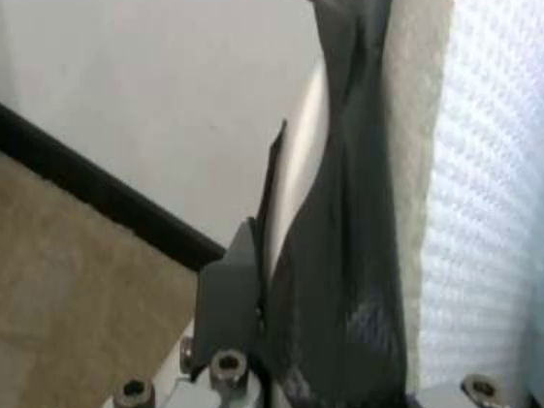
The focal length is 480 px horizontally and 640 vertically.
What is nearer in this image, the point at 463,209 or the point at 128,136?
the point at 463,209

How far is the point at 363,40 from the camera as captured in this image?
10.9cm

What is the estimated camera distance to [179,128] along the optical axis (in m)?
0.505

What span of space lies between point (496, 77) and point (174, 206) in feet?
1.606

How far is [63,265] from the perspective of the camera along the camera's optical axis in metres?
0.523

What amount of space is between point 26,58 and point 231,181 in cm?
23.5

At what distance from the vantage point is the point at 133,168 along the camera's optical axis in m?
0.544

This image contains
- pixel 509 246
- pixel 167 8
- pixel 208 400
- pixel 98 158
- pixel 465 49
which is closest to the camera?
pixel 208 400

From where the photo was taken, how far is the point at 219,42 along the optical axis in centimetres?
44.6

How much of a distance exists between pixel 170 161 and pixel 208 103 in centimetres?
8.0

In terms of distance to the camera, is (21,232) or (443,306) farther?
(21,232)

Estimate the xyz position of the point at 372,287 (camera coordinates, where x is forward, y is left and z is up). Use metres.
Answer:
(0.091, -0.019, -0.012)

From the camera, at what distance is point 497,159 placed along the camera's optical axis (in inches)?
4.62

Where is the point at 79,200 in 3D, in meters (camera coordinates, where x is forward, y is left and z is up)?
(0.564, 0.237, 0.004)

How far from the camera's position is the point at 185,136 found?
1.669ft

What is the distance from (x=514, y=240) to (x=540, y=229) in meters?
0.020

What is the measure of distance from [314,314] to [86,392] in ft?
1.511

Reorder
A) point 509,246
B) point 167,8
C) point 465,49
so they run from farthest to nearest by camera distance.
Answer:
point 167,8 → point 509,246 → point 465,49

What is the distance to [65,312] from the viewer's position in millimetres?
502

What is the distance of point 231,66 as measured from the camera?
458mm

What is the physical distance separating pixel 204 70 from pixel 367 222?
393mm

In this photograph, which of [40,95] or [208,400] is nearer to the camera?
[208,400]

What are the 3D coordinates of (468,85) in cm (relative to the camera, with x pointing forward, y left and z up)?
(10.3, -4.0, 1.8)
